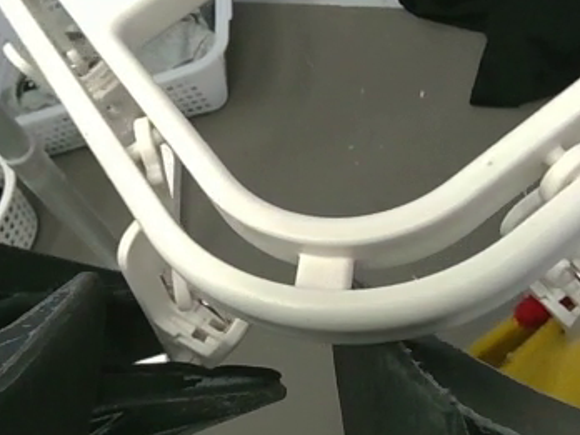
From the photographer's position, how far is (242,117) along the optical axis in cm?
72.0

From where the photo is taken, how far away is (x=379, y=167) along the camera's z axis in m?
0.64

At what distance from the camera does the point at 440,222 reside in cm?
10.0

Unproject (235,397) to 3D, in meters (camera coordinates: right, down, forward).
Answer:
(-0.014, 0.044, 0.162)

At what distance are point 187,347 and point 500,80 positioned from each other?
54.3 cm

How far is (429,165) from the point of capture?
2.036 ft

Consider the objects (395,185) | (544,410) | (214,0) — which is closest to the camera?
(544,410)

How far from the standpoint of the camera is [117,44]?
137mm

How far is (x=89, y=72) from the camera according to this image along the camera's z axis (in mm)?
137

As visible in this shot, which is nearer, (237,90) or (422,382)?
(422,382)

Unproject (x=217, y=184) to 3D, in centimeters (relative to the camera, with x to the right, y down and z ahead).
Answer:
(-1.3, -0.6, 11.5)

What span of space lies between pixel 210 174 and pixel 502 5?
0.62 meters

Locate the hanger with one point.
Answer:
(367, 242)

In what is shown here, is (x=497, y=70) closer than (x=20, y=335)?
No

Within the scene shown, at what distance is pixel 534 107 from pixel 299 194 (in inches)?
9.09

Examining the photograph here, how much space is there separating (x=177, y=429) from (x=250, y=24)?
0.69 meters

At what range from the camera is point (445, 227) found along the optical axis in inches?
3.96

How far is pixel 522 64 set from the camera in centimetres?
61.5
